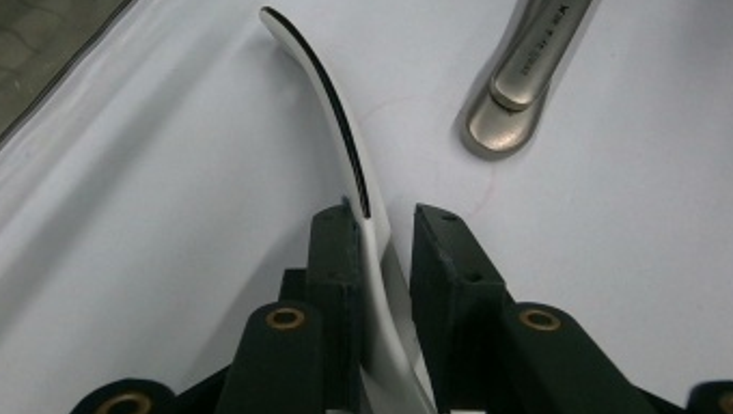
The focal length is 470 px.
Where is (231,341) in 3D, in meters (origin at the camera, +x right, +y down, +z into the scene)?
(-0.031, 0.031, 0.105)

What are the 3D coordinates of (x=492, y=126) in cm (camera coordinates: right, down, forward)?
(3.3, -2.1, 12.6)

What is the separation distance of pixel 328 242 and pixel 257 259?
0.035 metres

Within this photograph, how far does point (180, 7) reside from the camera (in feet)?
0.448

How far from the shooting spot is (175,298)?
107mm

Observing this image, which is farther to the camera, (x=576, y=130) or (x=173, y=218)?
(x=576, y=130)

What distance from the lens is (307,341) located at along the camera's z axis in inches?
2.48

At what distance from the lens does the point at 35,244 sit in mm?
108

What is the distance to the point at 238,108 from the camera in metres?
0.126

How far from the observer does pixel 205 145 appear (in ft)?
0.398

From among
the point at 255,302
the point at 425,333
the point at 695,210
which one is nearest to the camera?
the point at 425,333

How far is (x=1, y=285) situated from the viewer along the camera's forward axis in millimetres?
104

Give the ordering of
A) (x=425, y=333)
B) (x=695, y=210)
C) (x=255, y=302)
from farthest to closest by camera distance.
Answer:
1. (x=695, y=210)
2. (x=255, y=302)
3. (x=425, y=333)

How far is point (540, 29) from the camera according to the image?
13.6cm

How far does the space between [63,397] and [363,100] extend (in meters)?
0.102

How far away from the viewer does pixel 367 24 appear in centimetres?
14.1

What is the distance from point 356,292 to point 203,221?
57mm

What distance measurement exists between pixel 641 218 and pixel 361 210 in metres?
0.081

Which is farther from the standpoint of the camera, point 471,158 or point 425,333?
point 471,158

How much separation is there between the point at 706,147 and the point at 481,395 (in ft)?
0.358

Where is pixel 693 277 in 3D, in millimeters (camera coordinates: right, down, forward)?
(83, 18, 122)

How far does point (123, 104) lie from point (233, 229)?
48 millimetres

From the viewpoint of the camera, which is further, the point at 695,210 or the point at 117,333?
the point at 695,210
